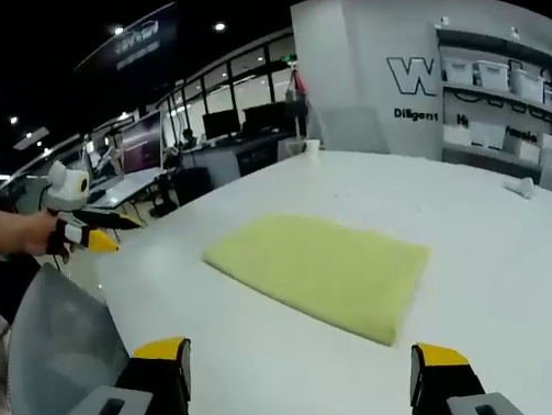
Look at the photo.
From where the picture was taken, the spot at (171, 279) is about 40.1 cm away.
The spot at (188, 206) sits 77.1 cm from the camera.
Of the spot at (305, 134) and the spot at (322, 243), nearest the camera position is the spot at (322, 243).
